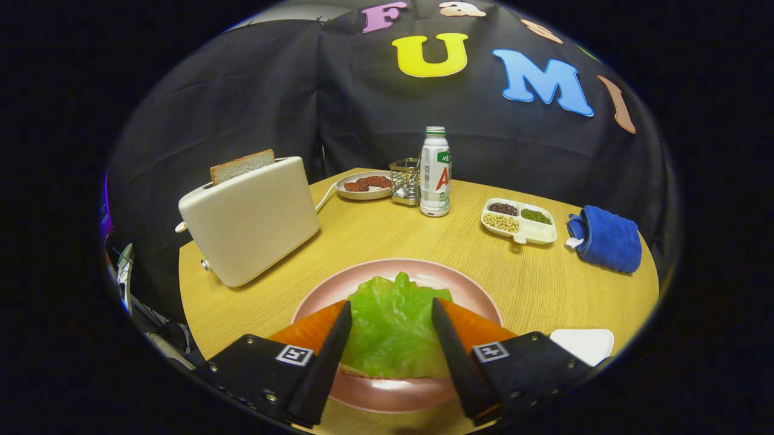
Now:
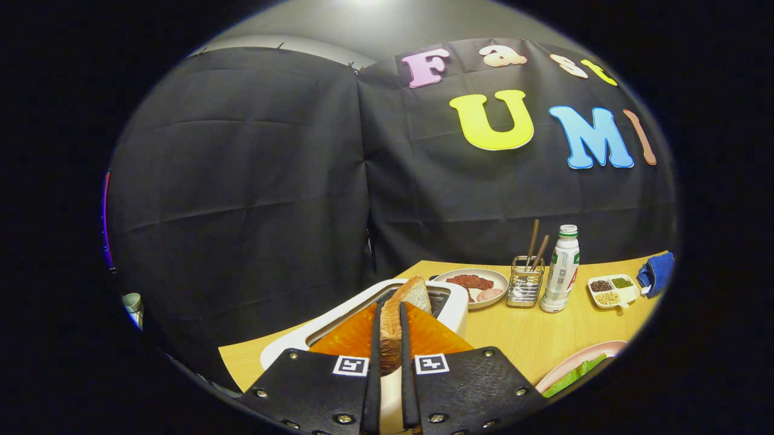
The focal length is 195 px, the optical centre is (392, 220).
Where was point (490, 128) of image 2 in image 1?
[423, 60]
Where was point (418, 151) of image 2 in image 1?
[358, 79]
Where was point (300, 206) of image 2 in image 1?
[257, 130]
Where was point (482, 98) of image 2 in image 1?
[423, 38]
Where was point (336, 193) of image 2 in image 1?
[287, 117]
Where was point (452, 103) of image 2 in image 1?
[394, 42]
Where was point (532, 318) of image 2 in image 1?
[404, 216]
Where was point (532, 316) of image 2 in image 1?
[405, 214]
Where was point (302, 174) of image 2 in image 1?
[259, 107]
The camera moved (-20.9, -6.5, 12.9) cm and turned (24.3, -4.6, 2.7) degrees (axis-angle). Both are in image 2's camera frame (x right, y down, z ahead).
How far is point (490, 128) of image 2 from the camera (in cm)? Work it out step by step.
In image 1: (423, 60)
Lens distortion: too large to triangulate
Depth by eye ≈ 54.5 cm
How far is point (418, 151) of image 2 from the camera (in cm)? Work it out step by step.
In image 1: (358, 79)
Lens distortion: too large to triangulate
Depth by eye ≈ 69.9 cm
